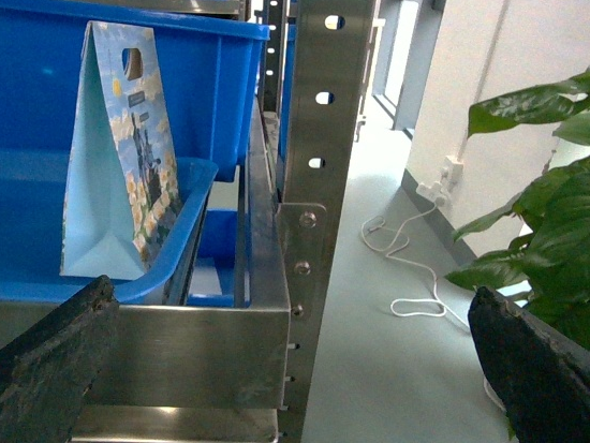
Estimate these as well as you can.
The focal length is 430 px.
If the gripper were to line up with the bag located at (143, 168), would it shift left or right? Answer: left
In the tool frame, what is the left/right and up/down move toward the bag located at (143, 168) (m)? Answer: left by 0.089m, then down by 0.060m
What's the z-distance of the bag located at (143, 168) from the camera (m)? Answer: 0.290m
